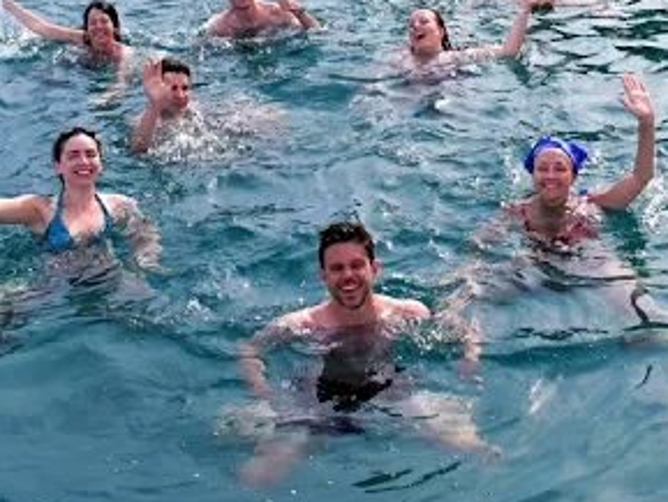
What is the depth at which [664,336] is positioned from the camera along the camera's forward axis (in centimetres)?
778

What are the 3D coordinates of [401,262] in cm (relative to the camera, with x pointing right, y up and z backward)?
(48, -8, -899)

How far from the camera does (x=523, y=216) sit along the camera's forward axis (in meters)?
9.32

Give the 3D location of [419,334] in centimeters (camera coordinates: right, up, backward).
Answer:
(54, -53, -799)

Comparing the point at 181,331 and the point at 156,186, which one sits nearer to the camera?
the point at 181,331

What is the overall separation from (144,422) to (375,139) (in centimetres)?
441

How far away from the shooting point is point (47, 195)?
10184 mm

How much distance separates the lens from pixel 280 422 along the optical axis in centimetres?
721

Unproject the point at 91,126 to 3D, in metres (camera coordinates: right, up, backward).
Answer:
(-2.28, 1.17, -11.81)

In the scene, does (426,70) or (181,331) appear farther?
(426,70)

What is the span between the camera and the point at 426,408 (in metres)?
7.25

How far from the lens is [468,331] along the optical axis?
26.2ft

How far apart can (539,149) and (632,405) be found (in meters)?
2.55

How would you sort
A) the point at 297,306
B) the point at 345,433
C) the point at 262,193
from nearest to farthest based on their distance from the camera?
1. the point at 345,433
2. the point at 297,306
3. the point at 262,193

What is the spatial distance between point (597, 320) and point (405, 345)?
126 centimetres

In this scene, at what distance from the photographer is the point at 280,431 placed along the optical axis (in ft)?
23.3

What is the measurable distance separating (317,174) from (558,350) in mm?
3295

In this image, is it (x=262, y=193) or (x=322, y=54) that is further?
(x=322, y=54)

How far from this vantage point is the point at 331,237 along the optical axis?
7.70 m

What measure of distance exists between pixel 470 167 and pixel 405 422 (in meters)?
3.67

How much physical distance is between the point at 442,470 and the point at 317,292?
7.47 ft

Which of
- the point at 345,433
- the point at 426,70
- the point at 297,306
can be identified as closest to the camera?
the point at 345,433

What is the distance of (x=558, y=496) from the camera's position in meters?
6.46
